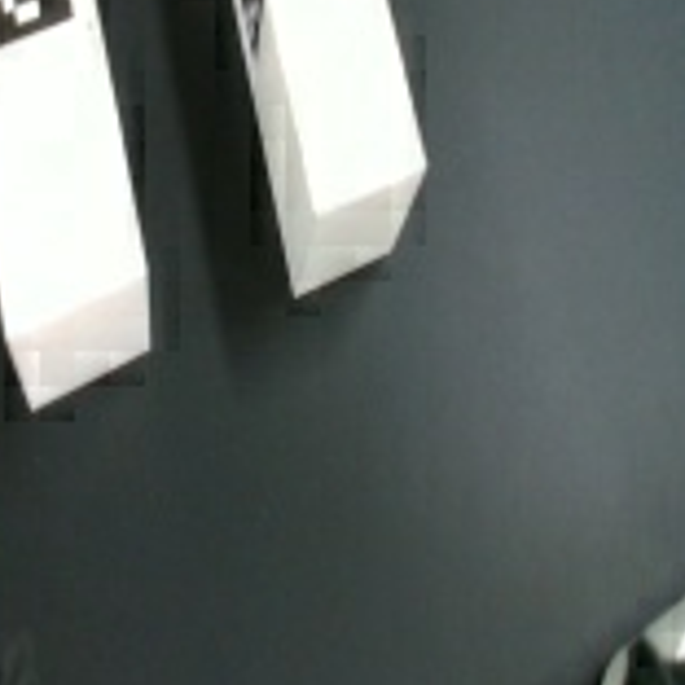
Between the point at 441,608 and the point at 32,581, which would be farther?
the point at 441,608

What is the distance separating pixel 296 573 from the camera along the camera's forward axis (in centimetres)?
17.7

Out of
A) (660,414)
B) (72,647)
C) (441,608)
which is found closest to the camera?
(72,647)

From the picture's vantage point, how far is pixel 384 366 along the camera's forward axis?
0.635ft

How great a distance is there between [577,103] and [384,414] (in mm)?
90

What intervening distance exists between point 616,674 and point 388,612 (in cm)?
6.0

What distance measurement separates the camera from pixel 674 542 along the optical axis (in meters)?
0.20

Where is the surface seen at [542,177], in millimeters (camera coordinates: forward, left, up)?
(217, -61, 28)

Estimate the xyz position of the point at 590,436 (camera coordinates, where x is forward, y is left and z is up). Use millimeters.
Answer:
(203, -70, -15)

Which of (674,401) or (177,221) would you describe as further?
(674,401)

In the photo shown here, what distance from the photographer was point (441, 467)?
19.1 cm

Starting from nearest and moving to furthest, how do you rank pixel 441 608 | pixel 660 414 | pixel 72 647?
pixel 72 647
pixel 441 608
pixel 660 414

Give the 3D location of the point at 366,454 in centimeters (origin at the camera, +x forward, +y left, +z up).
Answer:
(18.7, -0.6, -1.7)

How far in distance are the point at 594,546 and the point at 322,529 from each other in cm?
7.6

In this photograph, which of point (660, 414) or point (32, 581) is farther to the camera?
point (660, 414)

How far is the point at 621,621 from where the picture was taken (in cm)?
19.4

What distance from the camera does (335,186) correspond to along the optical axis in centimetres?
16.7

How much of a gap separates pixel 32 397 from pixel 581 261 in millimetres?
157

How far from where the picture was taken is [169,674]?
0.17 metres

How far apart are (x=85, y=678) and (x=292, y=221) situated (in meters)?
0.08

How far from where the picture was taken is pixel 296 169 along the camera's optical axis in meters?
0.17

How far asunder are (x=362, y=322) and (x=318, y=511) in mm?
33

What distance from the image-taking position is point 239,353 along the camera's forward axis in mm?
185
